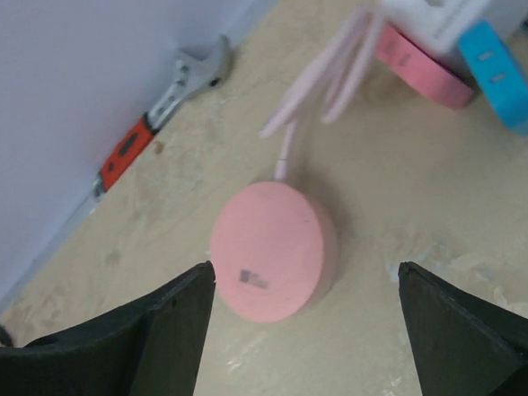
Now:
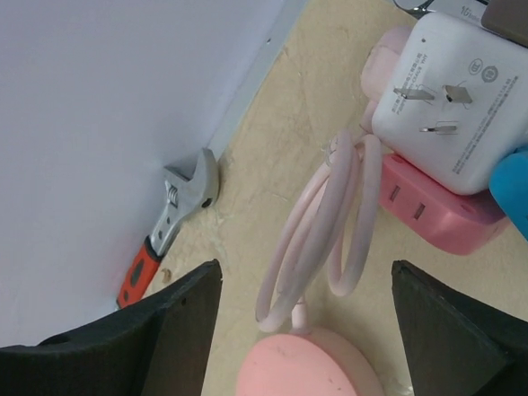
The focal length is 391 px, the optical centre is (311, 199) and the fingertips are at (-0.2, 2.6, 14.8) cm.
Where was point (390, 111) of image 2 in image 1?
out of view
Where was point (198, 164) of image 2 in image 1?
[214, 47]
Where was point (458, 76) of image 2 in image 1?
out of view
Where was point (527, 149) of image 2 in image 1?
[490, 23]
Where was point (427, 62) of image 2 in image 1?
out of view
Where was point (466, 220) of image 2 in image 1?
[439, 73]
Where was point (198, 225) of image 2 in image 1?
[199, 105]
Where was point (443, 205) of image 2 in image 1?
[423, 60]
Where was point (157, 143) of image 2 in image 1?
[179, 25]
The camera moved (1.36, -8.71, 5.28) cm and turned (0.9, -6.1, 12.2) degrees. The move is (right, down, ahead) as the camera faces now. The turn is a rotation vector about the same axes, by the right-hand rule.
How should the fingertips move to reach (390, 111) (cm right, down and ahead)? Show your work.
Match in image 1: out of view, so can't triangulate
Depth ≈ 16.1 cm
Right of the camera = (x - centre x) × depth / focal length = (390 - 311) × 16.1 / 391 = 3.3 cm
Down from the camera = (y - centre y) × depth / focal length = (111 - 199) × 16.1 / 391 = -3.6 cm
Offset = (right, down, depth) - fingertips = (3.3, -3.6, 16.1) - (-0.2, 2.6, 14.8) = (3.5, -6.2, 1.3) cm
Would closing now pinch that exact spot? no
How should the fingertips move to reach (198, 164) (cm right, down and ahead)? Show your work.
Match in image 1: (214, 47)
Lens distortion: small
Without the rotation = (214, 47) rotated by (-0.9, 6.1, -12.2) degrees = (229, 76)
Shift in y = 76 - 164 = -88 px
Pixels from centre = 76 - 199 = -123 px
Depth = (focal length × move down - pixels from centre × move ahead) / shift = (391 × (-8.71) - (-123) × 5.28) / (-88) = (-3405.61 - (-649.44)) / (-88) = -2756.17 / (-88) = 31.3 cm
Right of the camera = (x - centre x) × depth / focal length = (198 - 311) × 31.3 / 391 = -9.0 cm
Down from the camera = (y - centre y) × depth / focal length = (164 - 199) × 31.3 / 391 = -2.8 cm
Offset = (right, down, depth) - fingertips = (-9.0, -2.8, 31.3) - (-0.2, 2.6, 14.8) = (-8.8, -5.4, 16.5) cm
Would closing now pinch that exact spot? no
